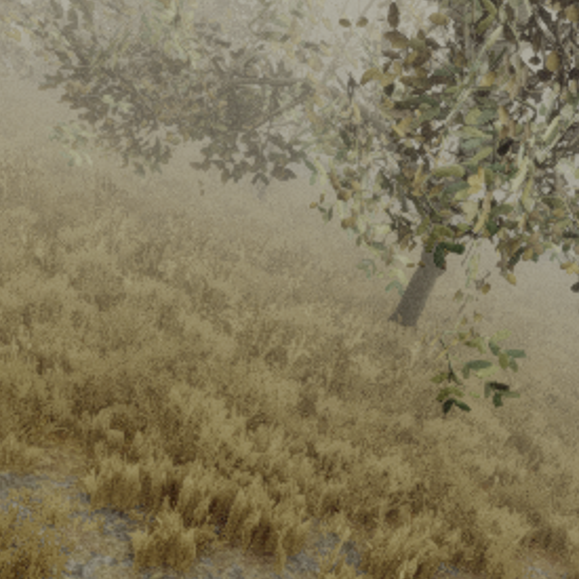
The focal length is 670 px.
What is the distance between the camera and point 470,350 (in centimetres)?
1215

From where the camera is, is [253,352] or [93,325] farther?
[253,352]

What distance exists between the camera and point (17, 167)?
11208 millimetres

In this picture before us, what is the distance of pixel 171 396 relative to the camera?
5425 millimetres

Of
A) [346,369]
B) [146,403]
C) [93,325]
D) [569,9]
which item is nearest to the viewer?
[569,9]

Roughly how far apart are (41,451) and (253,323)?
346cm

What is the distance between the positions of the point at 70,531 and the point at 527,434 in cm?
658

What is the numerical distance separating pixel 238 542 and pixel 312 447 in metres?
1.94

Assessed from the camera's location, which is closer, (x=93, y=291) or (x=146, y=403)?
(x=146, y=403)

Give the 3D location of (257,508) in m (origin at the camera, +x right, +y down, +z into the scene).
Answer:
(-0.23, 1.61, 4.69)

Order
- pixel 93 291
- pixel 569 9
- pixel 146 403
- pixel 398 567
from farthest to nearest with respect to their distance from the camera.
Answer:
1. pixel 93 291
2. pixel 146 403
3. pixel 398 567
4. pixel 569 9

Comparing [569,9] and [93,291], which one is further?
[93,291]

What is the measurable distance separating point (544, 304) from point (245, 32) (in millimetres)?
10761

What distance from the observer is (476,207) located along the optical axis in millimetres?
4469

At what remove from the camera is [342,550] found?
500 centimetres

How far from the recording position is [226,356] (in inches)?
274

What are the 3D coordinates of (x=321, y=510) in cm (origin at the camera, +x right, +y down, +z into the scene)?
(27, 189, 547)

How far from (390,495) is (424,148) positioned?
10.0 ft

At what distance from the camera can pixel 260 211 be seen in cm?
1526

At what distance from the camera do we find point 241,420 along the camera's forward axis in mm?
5493

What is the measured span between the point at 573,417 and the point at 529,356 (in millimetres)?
3386

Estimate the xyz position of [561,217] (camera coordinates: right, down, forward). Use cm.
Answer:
(196, -46, 507)

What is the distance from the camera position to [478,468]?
7.62 metres
